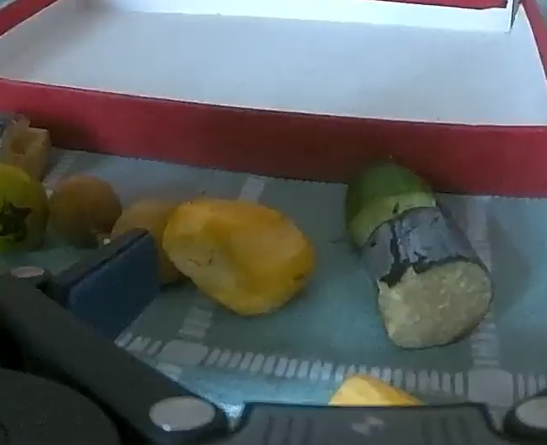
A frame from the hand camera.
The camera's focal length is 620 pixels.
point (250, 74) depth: 34cm
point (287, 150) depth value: 25cm
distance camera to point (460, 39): 37cm
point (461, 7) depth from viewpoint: 38cm
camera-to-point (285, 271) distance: 19cm
